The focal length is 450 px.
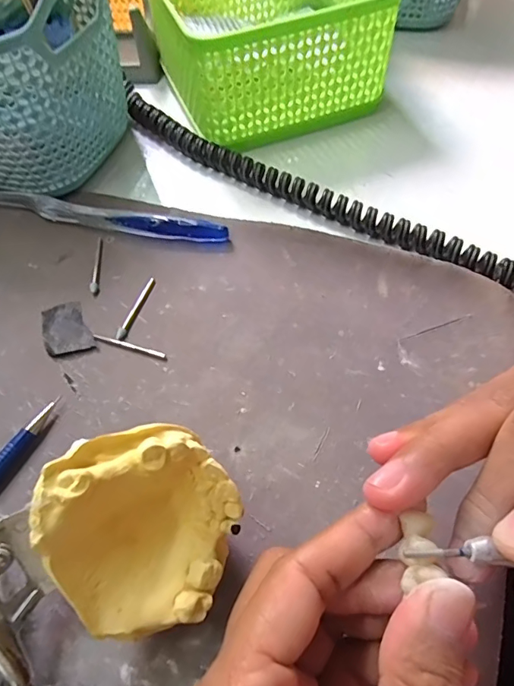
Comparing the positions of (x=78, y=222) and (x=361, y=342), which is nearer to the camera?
(x=361, y=342)

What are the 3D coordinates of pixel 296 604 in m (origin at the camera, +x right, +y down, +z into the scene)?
(0.010, 0.066, 0.104)

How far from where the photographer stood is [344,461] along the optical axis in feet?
0.611

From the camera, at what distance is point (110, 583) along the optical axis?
0.136 meters

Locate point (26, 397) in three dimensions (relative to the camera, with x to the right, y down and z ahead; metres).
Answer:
(-0.108, 0.028, 0.212)

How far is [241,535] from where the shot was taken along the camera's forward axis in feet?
0.554

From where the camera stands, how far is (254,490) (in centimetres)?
18.0

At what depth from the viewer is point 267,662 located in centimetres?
9.5

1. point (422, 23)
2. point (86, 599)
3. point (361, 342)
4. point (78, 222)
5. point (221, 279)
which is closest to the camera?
point (86, 599)

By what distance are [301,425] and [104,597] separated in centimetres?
10.4

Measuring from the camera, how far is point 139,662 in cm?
14.2

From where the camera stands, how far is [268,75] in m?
0.294

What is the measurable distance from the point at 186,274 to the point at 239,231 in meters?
0.040

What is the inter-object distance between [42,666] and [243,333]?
0.162 metres

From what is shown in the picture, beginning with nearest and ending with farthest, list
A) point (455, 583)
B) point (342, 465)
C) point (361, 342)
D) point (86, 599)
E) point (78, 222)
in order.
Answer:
point (455, 583), point (86, 599), point (342, 465), point (361, 342), point (78, 222)

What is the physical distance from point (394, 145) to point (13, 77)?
21.9cm

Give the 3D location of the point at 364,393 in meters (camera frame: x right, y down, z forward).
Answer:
(0.050, 0.025, 0.206)

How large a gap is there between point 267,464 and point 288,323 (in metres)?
0.077

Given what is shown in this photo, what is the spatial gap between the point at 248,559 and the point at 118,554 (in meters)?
0.050

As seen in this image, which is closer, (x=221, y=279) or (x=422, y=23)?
(x=221, y=279)

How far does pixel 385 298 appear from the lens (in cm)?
24.0

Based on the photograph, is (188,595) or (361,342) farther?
(361,342)

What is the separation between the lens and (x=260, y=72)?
29.0 cm
